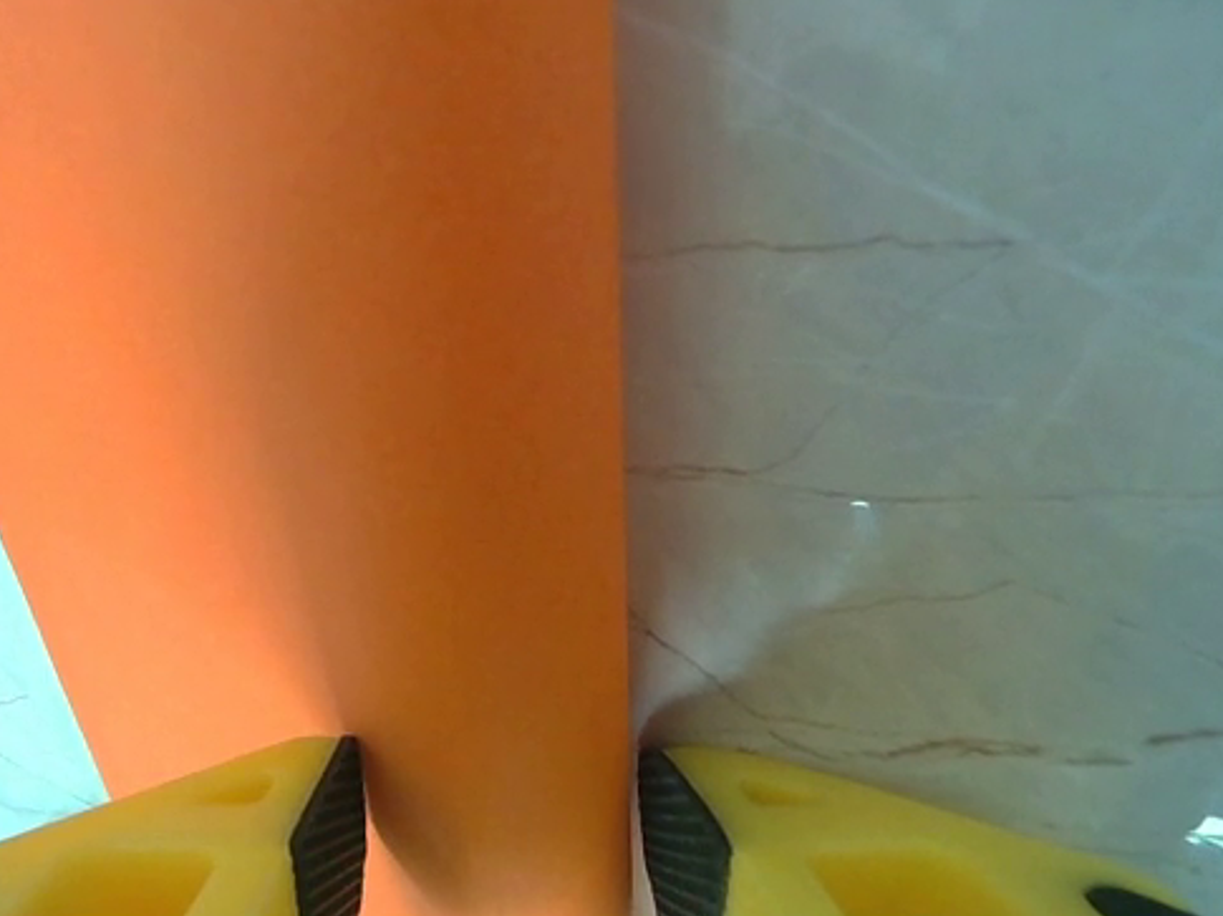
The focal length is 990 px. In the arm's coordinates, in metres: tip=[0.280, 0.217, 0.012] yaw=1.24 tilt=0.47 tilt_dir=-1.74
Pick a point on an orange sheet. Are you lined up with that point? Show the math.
Orange sheet: pixel (218, 104)
Spot straight below the gripper: (510, 785)
Offset right in the image: about -0.024 m
Offset up in the image: about 0.061 m
Image right, in the arm's axes = (cos(yaw), sin(yaw)) = (cos(1.24), sin(1.24)) = (0.325, 0.946)
Image up, in the arm's axes = (-sin(yaw), cos(yaw)) = (-0.946, 0.325)
Move = offset right * image right + offset up * image up = -0.024 * (0.325, 0.946) + 0.061 * (-0.946, 0.325) = (-0.066, -0.003) m
Goal = tip + move = (0.280, 0.217) + (-0.066, -0.003) = (0.214, 0.214) m
Length of the move = sqrt((-0.066)^2 + (-0.003)^2) = 0.066 m
Lined up (within 0.02 m)? 0.066 >= 0.02, so no
